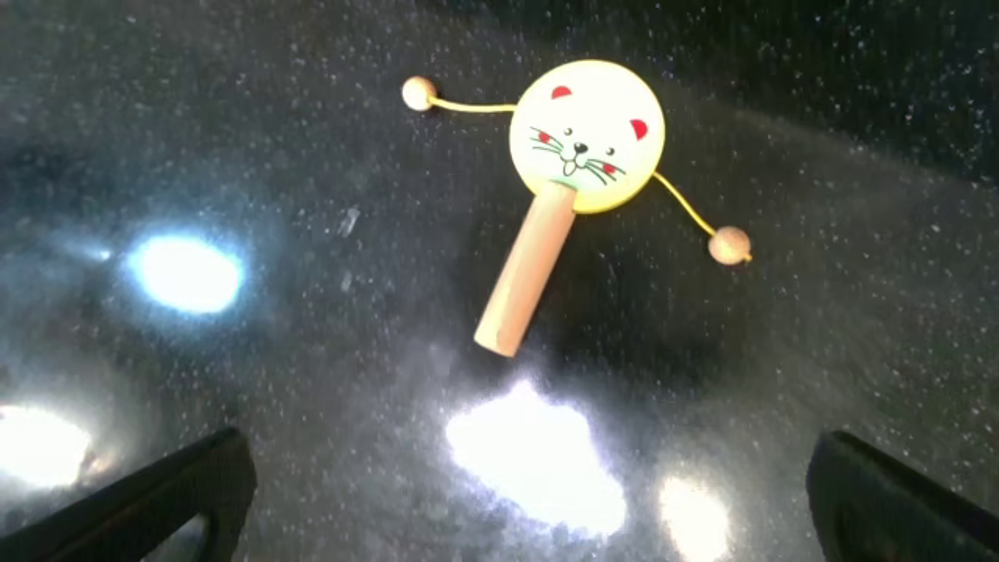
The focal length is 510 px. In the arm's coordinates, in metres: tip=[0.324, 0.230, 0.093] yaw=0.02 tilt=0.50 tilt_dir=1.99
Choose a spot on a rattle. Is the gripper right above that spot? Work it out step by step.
Rattle: at (576, 174)
Spot straight below the gripper: (548, 365)
Error right in the picture ≈ 0.008 m
Error up in the picture ≈ 0.064 m
Picture right, in the arm's axes = (cos(yaw), sin(yaw)) = (cos(0.02), sin(0.02)) = (1.000, 0.020)
Picture up, in the arm's axes = (-sin(yaw), cos(yaw)) = (-0.020, 1.000)
Move = error right × picture right + error up × picture up = 0.008 × (1.000, 0.020) + 0.064 × (-0.020, 1.000) = (0.007, 0.064) m
Goal = tip + move = (0.324, 0.230) + (0.007, 0.064) = (0.331, 0.294) m
Distance to move = √(0.007² + 0.064²) = 0.064 m
Lined up (within 0.02 m)? 0.064 ≥ 0.02, so no
